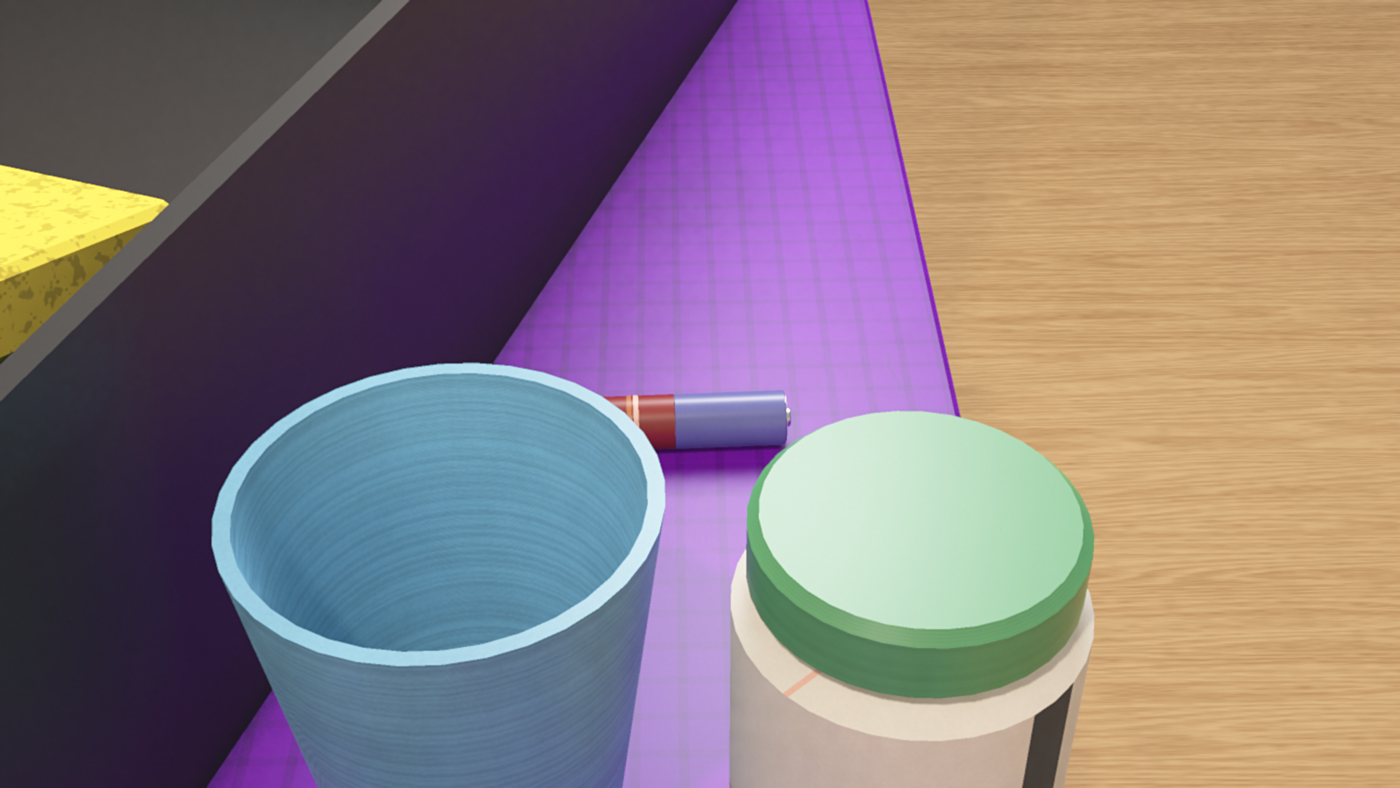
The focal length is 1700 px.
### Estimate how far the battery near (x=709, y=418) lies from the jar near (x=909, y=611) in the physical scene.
The jar near (x=909, y=611) and the battery near (x=709, y=418) sit about 0.185 m from each other.

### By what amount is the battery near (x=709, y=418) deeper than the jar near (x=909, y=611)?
The distance from the camera to the battery near (x=709, y=418) minus the distance to the jar near (x=909, y=611) comes out to 0.181 m.

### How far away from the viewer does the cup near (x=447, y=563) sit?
The distance from the camera to the cup near (x=447, y=563) is 0.346 m.

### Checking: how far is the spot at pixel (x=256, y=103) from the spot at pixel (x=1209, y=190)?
Measured point to point, the spot at pixel (x=256, y=103) and the spot at pixel (x=1209, y=190) are 1.761 m apart.

